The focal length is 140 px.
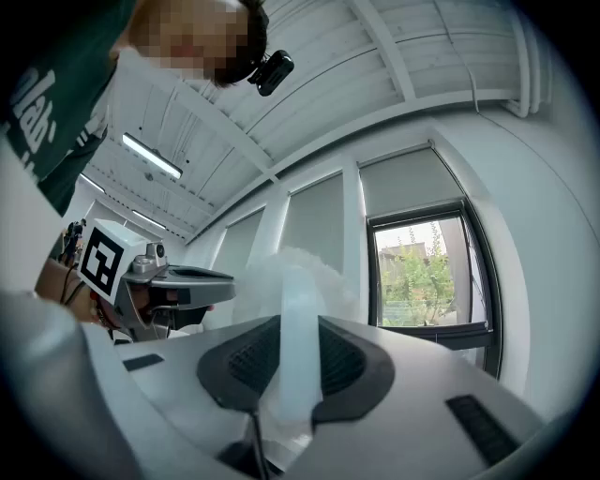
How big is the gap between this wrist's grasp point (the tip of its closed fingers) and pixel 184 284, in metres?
0.121

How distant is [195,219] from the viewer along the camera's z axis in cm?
297.4

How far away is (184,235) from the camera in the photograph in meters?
3.754

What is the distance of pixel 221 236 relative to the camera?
2.448 metres

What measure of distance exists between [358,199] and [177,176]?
2.255 meters

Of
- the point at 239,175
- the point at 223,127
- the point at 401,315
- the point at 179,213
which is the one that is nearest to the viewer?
the point at 401,315

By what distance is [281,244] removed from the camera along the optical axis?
140.1cm

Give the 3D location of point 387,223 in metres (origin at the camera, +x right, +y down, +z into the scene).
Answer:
(0.626, -0.142, 0.924)

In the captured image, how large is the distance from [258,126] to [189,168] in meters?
1.325

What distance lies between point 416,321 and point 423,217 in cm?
66.2

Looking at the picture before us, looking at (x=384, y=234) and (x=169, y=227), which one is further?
(x=169, y=227)

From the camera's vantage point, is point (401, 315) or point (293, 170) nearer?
point (401, 315)

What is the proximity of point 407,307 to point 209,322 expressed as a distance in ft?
7.100

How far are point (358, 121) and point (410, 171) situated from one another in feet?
1.983

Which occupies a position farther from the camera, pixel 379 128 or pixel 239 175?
pixel 239 175

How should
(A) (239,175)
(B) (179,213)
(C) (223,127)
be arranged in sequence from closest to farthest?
(C) (223,127)
(A) (239,175)
(B) (179,213)

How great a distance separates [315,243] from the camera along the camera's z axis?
114.1 cm

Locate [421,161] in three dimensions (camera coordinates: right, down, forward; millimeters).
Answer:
(963, -652, 836)

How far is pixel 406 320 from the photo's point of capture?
648 mm

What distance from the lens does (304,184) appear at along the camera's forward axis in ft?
5.057

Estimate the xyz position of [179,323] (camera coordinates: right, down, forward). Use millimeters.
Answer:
(-158, 105, 137)

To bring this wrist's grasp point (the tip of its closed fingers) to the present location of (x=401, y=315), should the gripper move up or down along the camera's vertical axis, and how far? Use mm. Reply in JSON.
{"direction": "down", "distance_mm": 370}

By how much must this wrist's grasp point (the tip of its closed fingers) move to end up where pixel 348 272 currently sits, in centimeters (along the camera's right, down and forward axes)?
(24.6, 9.3, 57.8)

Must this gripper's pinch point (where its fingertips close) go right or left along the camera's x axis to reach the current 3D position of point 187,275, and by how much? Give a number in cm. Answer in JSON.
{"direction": "left", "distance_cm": 13.8}

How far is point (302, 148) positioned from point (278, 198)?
1.931 ft

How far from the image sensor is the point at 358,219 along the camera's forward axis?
2.567 ft

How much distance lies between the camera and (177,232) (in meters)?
3.614
